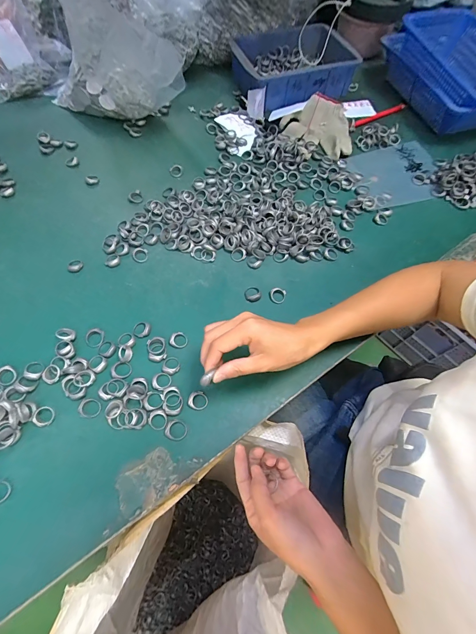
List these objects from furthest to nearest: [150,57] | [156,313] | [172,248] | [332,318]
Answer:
[150,57] > [172,248] > [156,313] > [332,318]

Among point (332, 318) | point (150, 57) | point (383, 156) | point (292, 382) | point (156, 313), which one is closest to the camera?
point (332, 318)

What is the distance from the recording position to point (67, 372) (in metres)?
0.380

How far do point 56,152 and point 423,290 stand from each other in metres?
0.678

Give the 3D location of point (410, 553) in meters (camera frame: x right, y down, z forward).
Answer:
(0.125, 0.172, 0.222)

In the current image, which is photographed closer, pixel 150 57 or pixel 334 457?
pixel 334 457

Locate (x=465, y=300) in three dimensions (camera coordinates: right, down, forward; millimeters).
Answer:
(241, -17, 323)

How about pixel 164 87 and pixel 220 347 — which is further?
pixel 164 87

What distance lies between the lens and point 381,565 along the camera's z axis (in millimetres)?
257

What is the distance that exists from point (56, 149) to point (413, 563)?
0.790 meters

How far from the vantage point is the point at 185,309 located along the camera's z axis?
1.439 ft

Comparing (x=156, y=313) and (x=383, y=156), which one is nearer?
(x=156, y=313)

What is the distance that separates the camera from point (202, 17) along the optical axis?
72.7 centimetres

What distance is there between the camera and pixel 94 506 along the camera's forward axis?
0.330 meters

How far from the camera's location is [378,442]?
350mm

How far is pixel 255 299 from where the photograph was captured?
1.451 feet

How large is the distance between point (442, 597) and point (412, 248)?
45.0 centimetres

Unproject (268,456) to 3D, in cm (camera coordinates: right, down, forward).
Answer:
(3.3, 15.1, 33.1)

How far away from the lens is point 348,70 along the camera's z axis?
651 mm

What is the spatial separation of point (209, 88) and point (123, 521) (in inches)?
35.45

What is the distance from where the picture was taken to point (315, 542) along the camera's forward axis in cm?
28.0

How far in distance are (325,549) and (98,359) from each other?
1.061 ft

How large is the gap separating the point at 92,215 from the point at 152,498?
438 mm
